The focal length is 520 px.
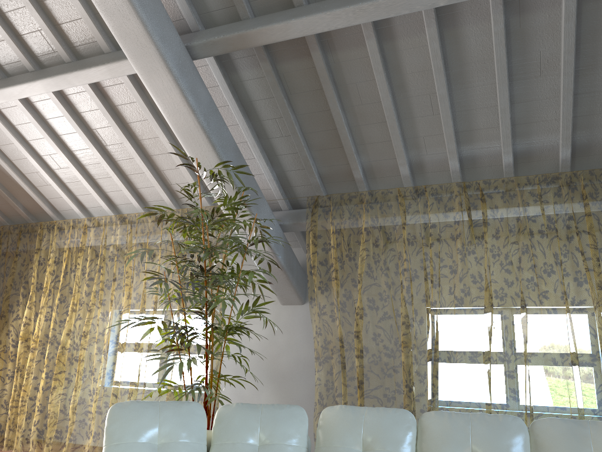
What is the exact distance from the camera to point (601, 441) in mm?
2116

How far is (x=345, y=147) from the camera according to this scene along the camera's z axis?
455cm

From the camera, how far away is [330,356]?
424 inches

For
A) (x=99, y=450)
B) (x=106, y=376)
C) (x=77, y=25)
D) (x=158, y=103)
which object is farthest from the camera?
(x=106, y=376)

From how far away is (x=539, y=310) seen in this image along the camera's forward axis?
937 cm

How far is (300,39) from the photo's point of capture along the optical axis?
3.93 meters

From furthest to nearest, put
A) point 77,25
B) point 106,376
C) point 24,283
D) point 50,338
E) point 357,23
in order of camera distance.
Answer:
point 24,283, point 50,338, point 106,376, point 77,25, point 357,23

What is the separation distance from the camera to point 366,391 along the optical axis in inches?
404

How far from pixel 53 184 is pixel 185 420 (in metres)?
4.19

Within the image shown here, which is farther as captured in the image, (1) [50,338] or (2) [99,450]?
(1) [50,338]

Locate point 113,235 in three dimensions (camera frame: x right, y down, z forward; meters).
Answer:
(-4.71, 0.23, 13.12)

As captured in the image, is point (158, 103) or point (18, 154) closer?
point (158, 103)

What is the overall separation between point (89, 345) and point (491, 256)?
10.6 meters

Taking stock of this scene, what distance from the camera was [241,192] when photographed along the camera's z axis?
4.52m

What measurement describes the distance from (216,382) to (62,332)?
40.7 feet

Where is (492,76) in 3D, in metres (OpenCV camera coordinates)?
(1.41, -1.10, 3.84)

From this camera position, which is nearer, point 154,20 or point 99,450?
point 154,20

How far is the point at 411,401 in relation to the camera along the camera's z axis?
1426 centimetres

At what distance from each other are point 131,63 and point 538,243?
27.4 feet

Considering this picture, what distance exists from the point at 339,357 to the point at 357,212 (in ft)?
10.1

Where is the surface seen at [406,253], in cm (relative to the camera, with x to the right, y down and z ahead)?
(220, 57, 1087)

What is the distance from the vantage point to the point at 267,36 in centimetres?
367

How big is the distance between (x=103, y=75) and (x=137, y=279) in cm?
1064
